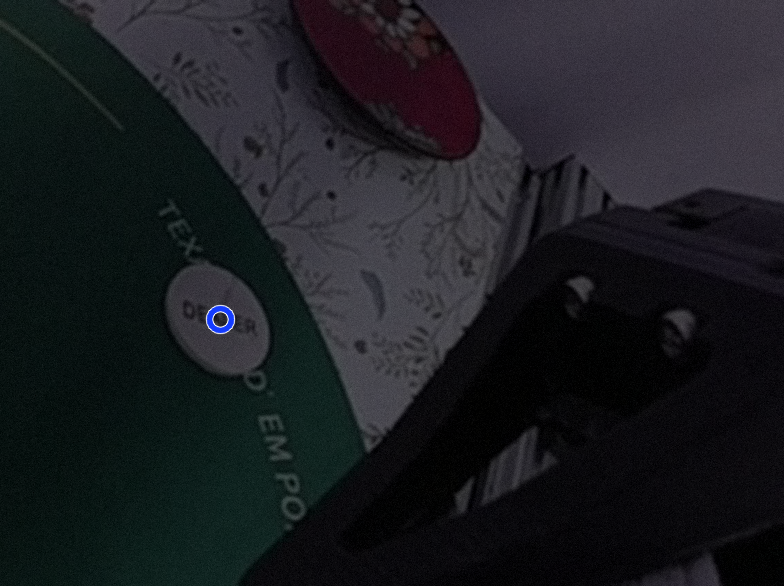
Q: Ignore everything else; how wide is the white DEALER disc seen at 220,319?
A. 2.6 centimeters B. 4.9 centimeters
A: B.
